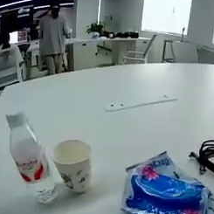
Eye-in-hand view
### So how much further back is the spot at column 145, row 27 than the white round table at column 161, row 81, then (centimeters)?
Approximately 372 centimetres

### distance from the white round table at column 161, row 81 to the thin white strip at column 139, row 100 (centimeters)?
Approximately 28 centimetres

### Camera distance of the blue plastic packet at column 165, row 195 (centimeters)?
Approximately 26 centimetres

### From the camera's point of view, is the thin white strip at column 139, row 100 or the paper cup at column 73, row 165 farther away?
The thin white strip

### Length of the straight line joining the blue plastic packet at column 165, row 195 and the spot at column 64, row 2 (centimeters)?
Approximately 683 centimetres

### What is the depth value of the spot at column 110, row 180 (centimeters)?
Approximately 35 centimetres

